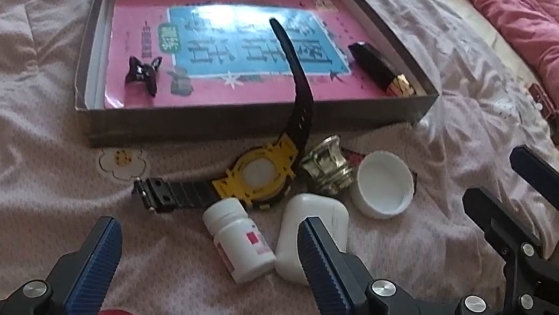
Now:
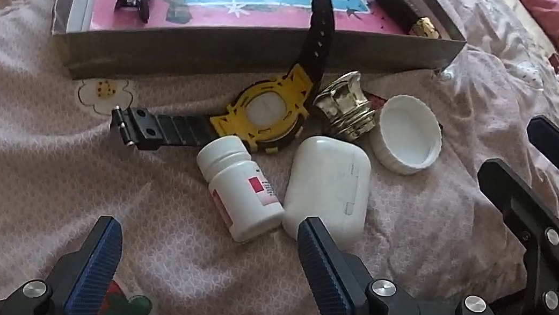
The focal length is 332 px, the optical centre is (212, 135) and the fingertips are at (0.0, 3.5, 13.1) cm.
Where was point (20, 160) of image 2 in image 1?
[53, 220]
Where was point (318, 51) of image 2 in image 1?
[301, 124]
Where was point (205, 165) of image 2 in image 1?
[210, 223]
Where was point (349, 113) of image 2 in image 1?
[330, 172]
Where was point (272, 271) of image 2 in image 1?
[268, 306]
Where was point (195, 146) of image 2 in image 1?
[201, 207]
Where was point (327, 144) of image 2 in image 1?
[311, 200]
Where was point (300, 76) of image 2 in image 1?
[287, 144]
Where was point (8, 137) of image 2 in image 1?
[41, 199]
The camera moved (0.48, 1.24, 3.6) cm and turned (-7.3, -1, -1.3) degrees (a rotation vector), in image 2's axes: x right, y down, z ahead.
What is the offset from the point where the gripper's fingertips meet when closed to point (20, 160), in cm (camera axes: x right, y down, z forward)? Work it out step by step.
In image 1: (53, 220)
Lens distortion: too large to triangulate
Depth ≈ 15.1 cm
Right of the camera ≈ -9.9 cm
Down from the camera ≈ 1.3 cm
From the fingertips = (right, down, depth) - fingertips = (-9.9, 1.3, 15.1) - (0.0, 3.5, 13.1) = (-9.9, -2.2, 2.0) cm
Would closing now pinch that exact spot? no
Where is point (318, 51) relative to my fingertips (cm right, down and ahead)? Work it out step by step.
In image 1: (301, 124)
Lens distortion: too large to triangulate
Depth ≈ 15.8 cm
Right of the camera ≈ 5.3 cm
Down from the camera ≈ -4.3 cm
From the fingertips = (right, down, depth) - fingertips = (5.3, -4.3, 15.8) - (0.0, 3.5, 13.1) = (5.3, -7.8, 2.7) cm
Would closing now pinch that exact spot? no
